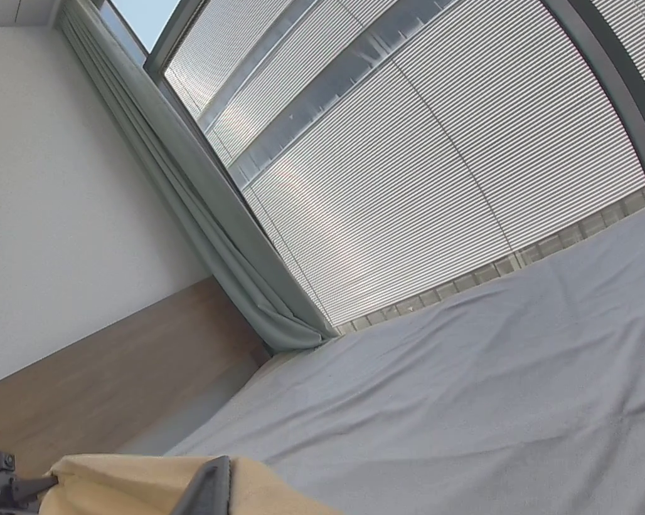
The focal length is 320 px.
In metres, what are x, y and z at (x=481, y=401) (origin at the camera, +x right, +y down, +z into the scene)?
(0.265, 0.219, 0.486)

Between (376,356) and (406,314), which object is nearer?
(376,356)

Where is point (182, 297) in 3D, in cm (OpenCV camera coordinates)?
(-58.1, 16.6, 126.3)

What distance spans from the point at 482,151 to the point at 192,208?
112.2 cm

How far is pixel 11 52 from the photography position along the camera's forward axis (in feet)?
3.71

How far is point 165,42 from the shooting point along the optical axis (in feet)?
4.48

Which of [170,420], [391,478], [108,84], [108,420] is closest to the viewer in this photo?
[391,478]

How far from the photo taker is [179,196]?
135.3 cm

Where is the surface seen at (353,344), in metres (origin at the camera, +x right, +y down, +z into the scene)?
(0.110, 0.289, 1.089)

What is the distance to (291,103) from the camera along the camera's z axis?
4.062ft

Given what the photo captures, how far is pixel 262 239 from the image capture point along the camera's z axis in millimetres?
1300

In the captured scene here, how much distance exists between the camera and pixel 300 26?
3.734ft

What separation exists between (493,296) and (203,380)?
1038mm

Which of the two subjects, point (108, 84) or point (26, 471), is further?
point (108, 84)

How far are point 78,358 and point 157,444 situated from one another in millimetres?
409

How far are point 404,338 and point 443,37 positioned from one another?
0.95m

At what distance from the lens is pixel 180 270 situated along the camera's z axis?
1.39 meters

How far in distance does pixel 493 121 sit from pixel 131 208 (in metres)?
1.47

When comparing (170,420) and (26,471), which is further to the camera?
(170,420)

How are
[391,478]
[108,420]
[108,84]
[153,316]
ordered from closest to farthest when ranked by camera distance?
[391,478] < [108,420] < [153,316] < [108,84]

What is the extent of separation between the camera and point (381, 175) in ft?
3.85

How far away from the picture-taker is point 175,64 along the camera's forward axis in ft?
4.67

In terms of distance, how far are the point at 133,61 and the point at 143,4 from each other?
508 millimetres
